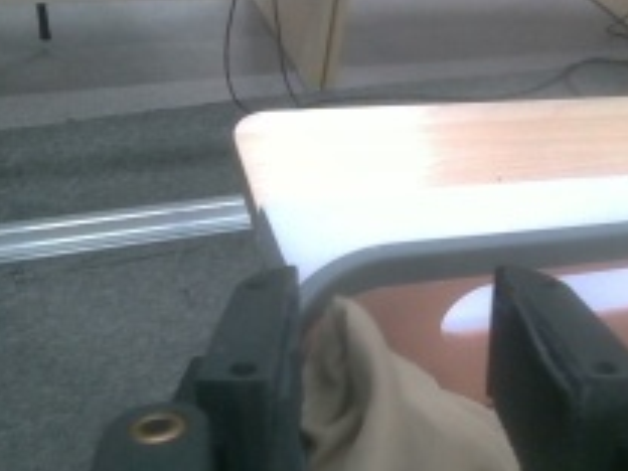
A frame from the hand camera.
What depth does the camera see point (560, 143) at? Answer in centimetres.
40.0cm
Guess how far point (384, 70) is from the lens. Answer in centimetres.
168.9cm
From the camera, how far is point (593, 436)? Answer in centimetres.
7.0cm
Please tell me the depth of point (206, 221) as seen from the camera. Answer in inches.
47.3in
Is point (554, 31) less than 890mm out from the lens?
no
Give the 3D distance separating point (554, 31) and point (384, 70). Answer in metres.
0.650m
